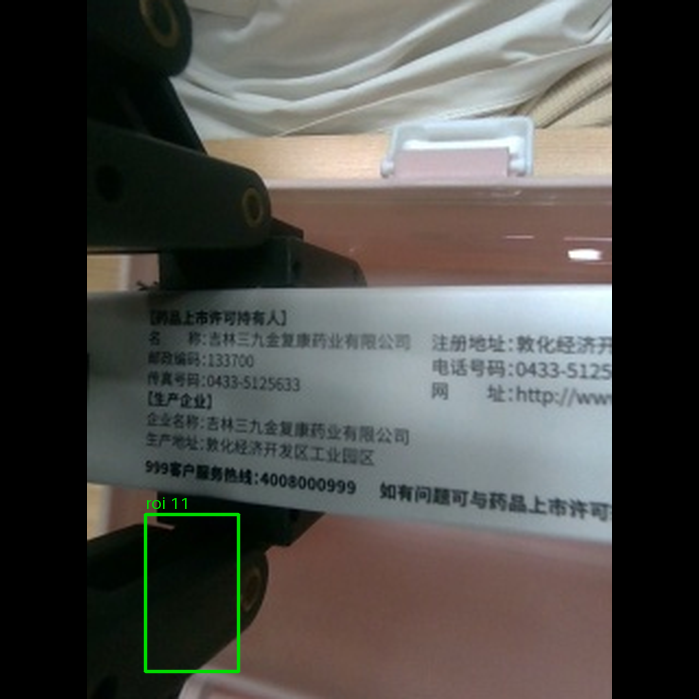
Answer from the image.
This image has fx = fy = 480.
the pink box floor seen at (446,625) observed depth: 10.2 inches
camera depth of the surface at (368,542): 10.6 inches
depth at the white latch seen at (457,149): 5.2 inches
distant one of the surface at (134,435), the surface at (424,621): The surface at (424,621)
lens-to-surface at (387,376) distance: 2.6 inches
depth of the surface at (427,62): 10.0 inches
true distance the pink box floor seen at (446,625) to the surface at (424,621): 0.5 inches
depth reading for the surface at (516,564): 9.7 inches
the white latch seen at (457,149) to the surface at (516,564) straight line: 8.2 inches
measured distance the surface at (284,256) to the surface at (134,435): 1.5 inches
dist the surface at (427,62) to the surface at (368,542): 10.6 inches
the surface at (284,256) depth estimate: 3.0 inches
